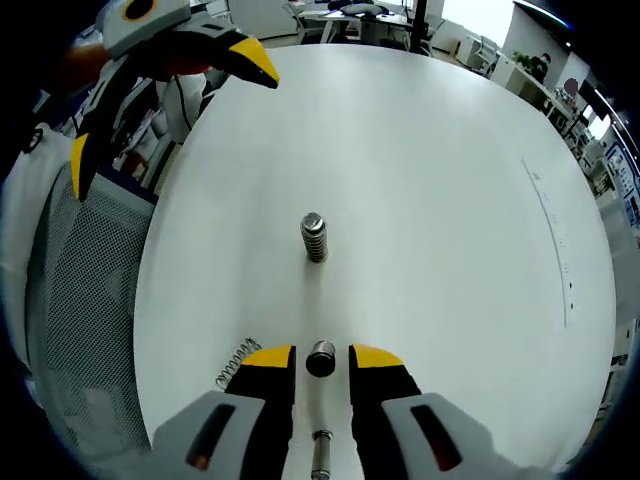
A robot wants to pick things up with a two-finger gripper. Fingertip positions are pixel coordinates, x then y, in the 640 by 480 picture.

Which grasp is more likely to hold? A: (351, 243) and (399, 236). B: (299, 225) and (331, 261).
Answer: B

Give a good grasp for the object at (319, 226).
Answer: [[290, 247], [341, 238]]

